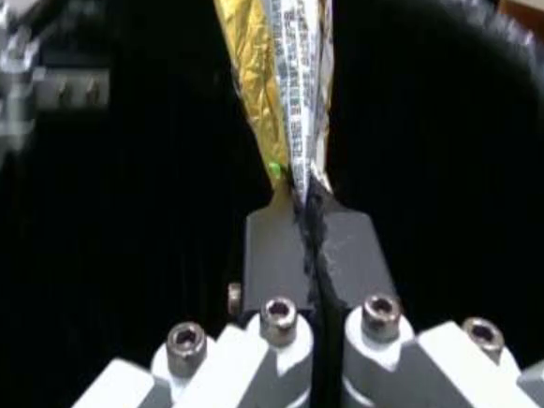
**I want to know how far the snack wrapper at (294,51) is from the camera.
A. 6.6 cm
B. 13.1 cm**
B. 13.1 cm

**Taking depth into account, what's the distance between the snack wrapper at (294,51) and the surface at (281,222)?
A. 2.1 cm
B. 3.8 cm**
B. 3.8 cm

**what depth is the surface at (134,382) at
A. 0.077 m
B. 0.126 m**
A. 0.077 m

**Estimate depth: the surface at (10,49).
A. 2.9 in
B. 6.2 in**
B. 6.2 in

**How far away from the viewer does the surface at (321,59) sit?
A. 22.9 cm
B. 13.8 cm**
B. 13.8 cm

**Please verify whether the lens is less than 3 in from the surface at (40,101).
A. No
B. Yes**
A. No

